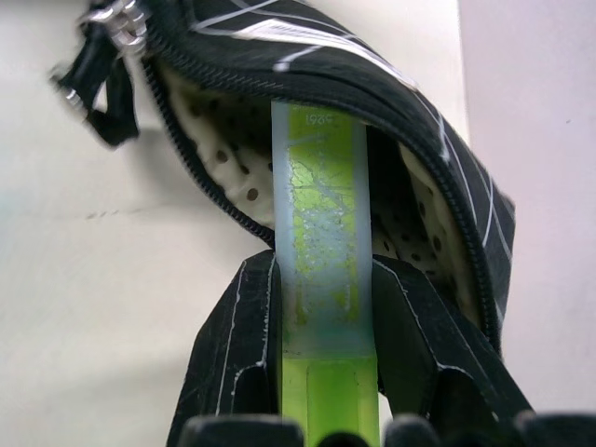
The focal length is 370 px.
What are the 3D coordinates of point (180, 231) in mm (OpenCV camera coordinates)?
(-47, 3, 152)

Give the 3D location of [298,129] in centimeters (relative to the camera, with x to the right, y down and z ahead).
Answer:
(0.1, -2.3, 9.2)

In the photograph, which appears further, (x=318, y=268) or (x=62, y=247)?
(x=62, y=247)

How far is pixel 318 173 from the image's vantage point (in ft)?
0.297

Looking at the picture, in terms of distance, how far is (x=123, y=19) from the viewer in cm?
9.1

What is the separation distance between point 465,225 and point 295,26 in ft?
0.197

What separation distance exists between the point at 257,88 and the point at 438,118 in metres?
0.045

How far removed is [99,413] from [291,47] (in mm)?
139

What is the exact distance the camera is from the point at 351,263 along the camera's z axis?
90 millimetres

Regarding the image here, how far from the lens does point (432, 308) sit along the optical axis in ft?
0.226

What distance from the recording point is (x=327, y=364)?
0.292 feet

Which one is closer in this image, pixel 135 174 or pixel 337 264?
pixel 337 264

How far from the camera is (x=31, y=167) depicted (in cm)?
12.9

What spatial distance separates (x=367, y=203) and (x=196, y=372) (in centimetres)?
5.5

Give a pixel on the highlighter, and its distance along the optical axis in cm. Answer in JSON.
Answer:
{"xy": [320, 271], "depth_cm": 8.9}

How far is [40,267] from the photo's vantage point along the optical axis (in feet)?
0.422

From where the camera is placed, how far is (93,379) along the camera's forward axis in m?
0.133

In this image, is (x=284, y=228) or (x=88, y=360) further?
(x=88, y=360)
